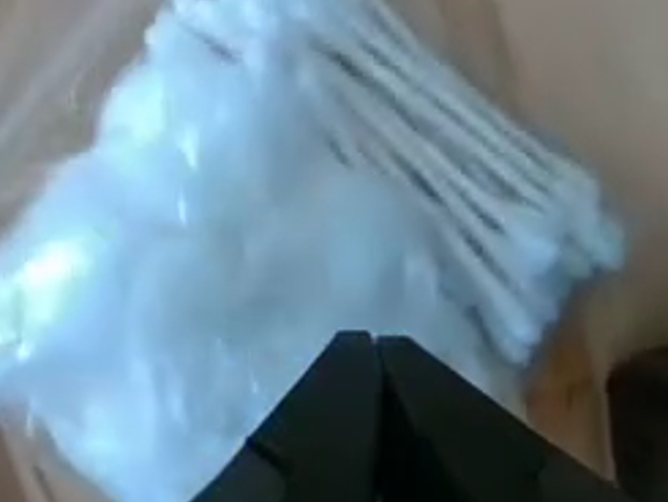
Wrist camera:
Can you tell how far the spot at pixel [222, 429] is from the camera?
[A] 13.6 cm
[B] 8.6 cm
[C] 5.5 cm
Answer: A
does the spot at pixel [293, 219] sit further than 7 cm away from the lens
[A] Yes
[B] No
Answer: A
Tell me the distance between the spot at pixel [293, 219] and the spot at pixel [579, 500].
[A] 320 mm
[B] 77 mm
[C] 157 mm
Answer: B
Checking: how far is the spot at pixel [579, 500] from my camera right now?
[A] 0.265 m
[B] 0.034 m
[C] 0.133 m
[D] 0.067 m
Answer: D
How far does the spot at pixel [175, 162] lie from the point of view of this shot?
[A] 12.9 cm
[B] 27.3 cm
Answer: A
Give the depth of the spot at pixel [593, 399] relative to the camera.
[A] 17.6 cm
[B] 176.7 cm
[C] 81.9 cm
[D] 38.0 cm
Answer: A
